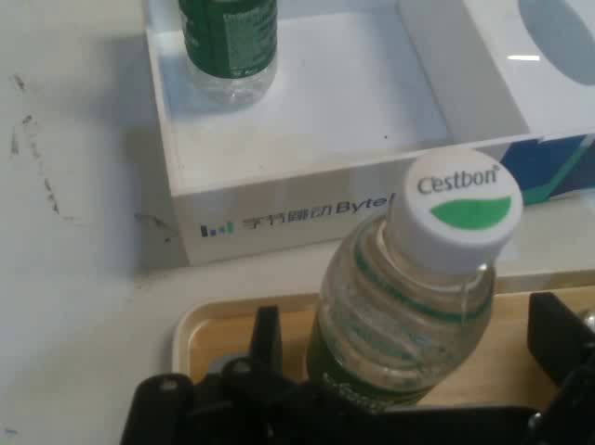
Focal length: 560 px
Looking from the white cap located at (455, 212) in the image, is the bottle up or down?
Down
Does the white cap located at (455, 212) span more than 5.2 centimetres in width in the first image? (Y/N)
N
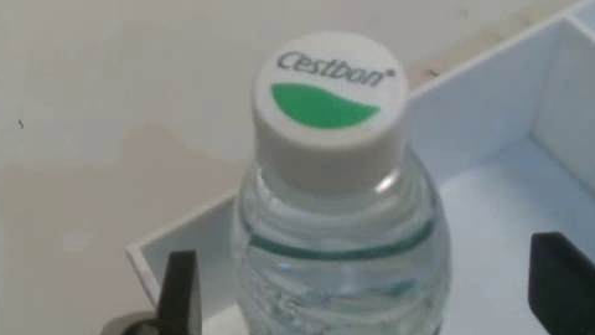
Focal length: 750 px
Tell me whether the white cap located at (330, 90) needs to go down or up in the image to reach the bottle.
Down
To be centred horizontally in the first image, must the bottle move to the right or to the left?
Left
